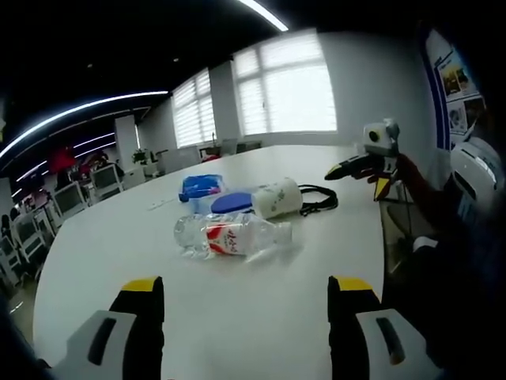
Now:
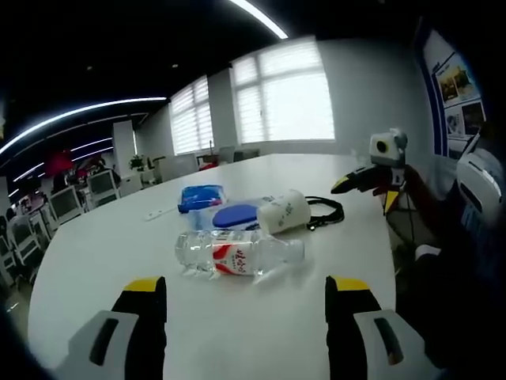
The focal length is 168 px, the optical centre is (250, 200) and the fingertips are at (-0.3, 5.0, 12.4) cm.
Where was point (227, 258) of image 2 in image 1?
[220, 238]
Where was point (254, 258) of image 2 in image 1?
[246, 239]
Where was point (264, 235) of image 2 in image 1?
[257, 218]
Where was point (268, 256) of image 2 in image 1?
[259, 237]
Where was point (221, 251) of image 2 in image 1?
[214, 231]
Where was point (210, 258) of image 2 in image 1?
[205, 239]
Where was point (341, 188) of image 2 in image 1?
[334, 174]
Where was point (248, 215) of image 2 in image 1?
[244, 202]
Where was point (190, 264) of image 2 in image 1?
[188, 246]
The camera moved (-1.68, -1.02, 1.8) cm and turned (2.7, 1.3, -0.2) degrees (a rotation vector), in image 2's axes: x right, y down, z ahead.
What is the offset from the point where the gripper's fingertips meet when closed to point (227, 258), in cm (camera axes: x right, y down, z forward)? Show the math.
Same point in image 1: (220, 238)
Lens distortion: too large to triangulate
Depth: about 19.4 cm
Right of the camera: about -2.8 cm
Down from the camera: about 7.0 cm
Offset = (right, down, depth) - fingertips = (-2.8, 7.0, 19.4) - (-0.3, 5.0, 12.4) = (-2.5, 2.0, 7.0) cm
Would closing now pinch that exact spot? no
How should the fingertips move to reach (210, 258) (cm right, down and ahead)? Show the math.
Same point in image 1: (205, 239)
Lens distortion: too large to triangulate
Depth: about 20.0 cm
Right of the camera: about -5.0 cm
Down from the camera: about 7.3 cm
Offset = (right, down, depth) - fingertips = (-5.0, 7.3, 20.0) - (-0.3, 5.0, 12.4) = (-4.7, 2.3, 7.6) cm
Would closing now pinch that exact spot? no
